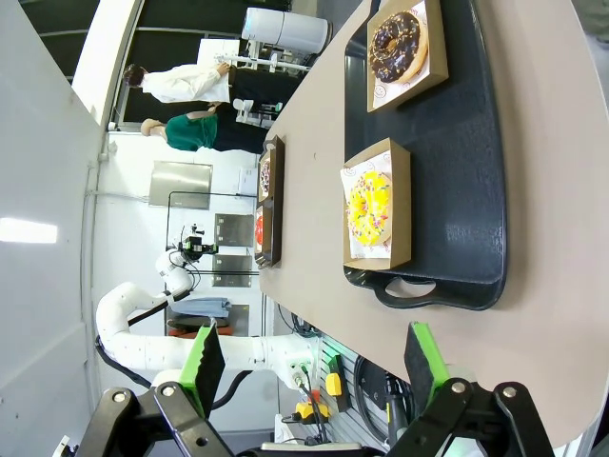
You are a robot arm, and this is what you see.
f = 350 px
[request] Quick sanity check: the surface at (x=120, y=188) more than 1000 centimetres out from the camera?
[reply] No.
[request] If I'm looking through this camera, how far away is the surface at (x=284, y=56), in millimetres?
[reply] The camera is 3357 millimetres from the surface at (x=284, y=56).
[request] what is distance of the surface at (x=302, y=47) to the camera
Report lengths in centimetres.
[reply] 281.9 centimetres or so.
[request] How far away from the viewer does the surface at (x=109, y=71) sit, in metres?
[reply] Looks like 3.603 metres.
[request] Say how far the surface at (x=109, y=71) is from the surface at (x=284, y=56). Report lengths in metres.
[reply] Around 2.336 metres.
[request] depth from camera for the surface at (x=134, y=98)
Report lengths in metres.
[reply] It's 4.194 metres away.
